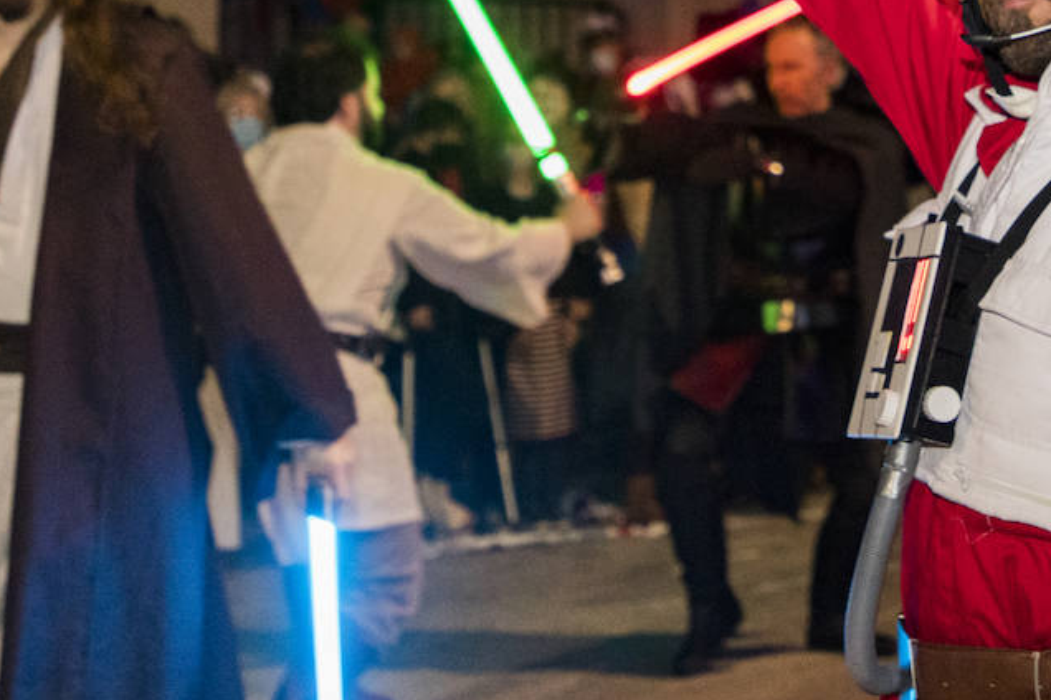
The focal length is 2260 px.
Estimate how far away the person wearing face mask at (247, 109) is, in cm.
871.9
